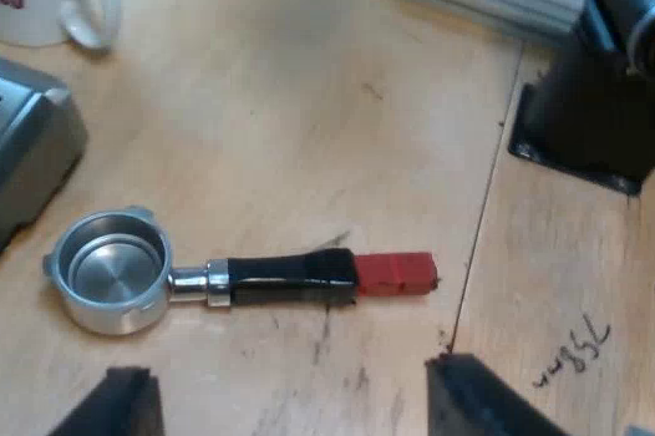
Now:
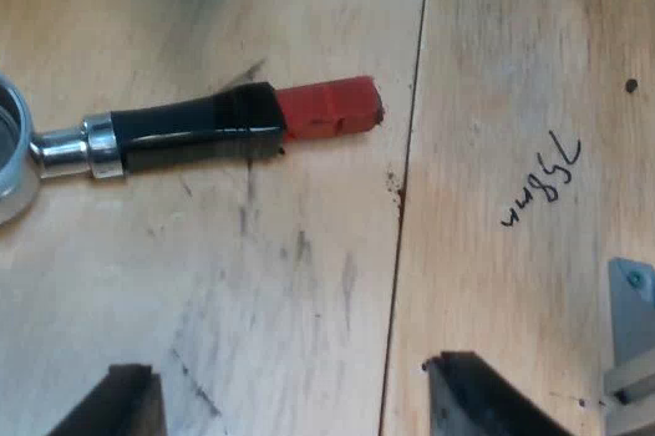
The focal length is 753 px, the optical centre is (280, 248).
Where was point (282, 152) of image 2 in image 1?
[353, 303]
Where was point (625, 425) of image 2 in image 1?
out of view
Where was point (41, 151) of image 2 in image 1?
[174, 281]
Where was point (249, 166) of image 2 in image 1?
[327, 310]
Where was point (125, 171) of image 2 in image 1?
[231, 303]
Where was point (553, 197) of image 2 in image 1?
[580, 368]
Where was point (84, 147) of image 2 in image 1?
[204, 281]
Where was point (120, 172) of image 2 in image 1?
[227, 303]
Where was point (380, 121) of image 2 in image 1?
[435, 288]
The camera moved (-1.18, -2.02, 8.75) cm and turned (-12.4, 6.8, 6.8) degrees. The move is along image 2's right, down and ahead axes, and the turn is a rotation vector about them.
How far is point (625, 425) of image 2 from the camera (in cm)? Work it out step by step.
Same point in image 1: out of view, so can't triangulate
Depth ~ 30.8 cm
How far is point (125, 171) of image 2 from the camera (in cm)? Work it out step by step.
Same point in image 1: (231, 303)
Lens distortion: small
Corrected for the turn = (231, 303) rotated by (12.4, -6.8, -6.8) degrees = (137, 150)
Parallax in y = 150 - 171 = -21 px
Pixels from centre = 150 - 248 = -98 px
Depth = (focal length * move down - pixels from centre * move ahead) / parallax = (753 * (-2.02) - (-98) * 8.75) / (-21) = (-1521.06 - (-857.5)) / (-21) = -663.56 / (-21) = 31.6 cm
